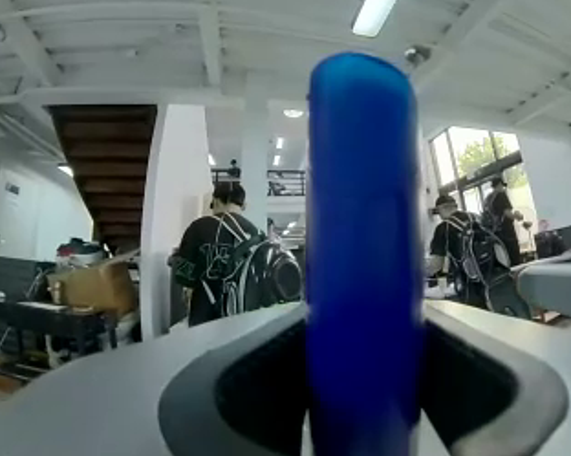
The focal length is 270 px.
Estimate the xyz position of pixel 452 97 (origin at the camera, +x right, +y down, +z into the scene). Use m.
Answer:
(1.889, -1.476, 2.531)

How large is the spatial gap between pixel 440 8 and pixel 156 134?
261.5cm

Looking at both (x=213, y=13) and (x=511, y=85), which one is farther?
(x=511, y=85)

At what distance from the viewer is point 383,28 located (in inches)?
65.83

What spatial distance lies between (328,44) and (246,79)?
2.733 feet

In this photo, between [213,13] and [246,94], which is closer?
[213,13]

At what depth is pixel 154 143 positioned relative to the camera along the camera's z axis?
2430 millimetres

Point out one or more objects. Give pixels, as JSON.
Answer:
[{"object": "bottle", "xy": [365, 319]}]

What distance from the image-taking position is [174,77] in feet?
7.325

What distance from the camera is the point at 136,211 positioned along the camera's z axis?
150.76 inches

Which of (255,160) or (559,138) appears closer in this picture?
(255,160)

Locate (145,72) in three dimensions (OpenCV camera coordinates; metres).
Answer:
(-1.314, -1.296, 2.194)

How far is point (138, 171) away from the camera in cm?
323.3

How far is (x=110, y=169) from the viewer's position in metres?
3.186

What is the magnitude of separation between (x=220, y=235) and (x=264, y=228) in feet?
3.264

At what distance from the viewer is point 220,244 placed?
1249 millimetres

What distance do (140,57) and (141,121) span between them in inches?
32.87

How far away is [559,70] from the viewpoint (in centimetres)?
169.7
